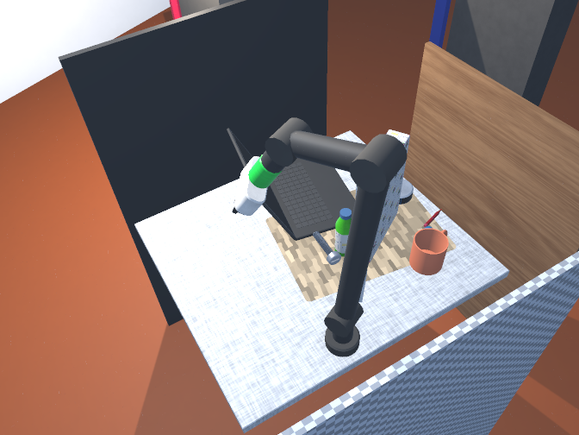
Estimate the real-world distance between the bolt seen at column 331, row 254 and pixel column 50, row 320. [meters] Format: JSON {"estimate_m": 1.53}
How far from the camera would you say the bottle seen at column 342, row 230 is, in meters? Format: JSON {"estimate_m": 1.35}
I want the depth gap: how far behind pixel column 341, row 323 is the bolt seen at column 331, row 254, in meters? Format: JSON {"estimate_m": 0.27}
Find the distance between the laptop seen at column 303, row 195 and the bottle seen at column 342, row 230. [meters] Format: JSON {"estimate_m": 0.26}
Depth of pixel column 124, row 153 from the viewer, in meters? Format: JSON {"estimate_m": 1.56}
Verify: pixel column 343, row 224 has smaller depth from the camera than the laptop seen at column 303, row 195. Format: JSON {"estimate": true}
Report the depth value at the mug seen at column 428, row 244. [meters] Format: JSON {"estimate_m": 1.41}
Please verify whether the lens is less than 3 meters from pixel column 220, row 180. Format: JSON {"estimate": true}
